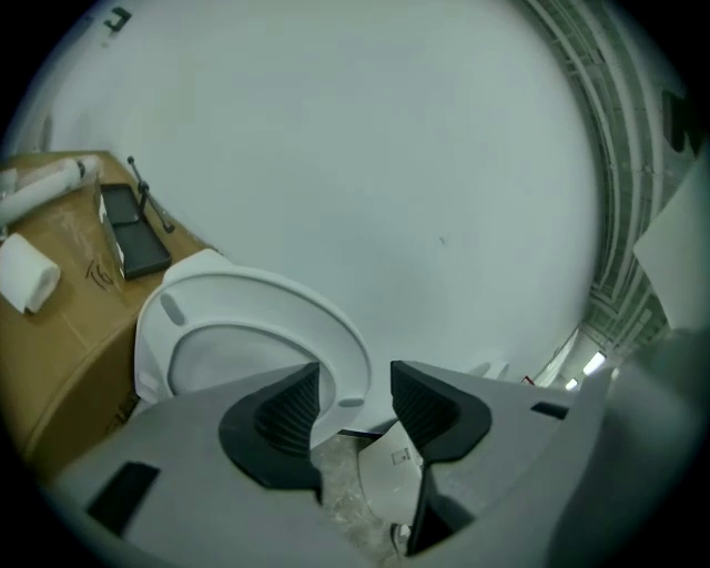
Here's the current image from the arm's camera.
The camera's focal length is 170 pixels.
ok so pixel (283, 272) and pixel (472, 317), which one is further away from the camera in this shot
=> Pixel (472, 317)
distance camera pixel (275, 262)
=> 35.9 cm
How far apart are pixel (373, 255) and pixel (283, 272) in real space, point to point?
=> 21.4 cm
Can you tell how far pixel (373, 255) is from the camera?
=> 39.1 cm
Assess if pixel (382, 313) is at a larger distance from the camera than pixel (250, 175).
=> Yes
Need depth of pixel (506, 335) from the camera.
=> 66.6 cm
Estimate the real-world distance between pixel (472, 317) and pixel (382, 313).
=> 36.7 cm
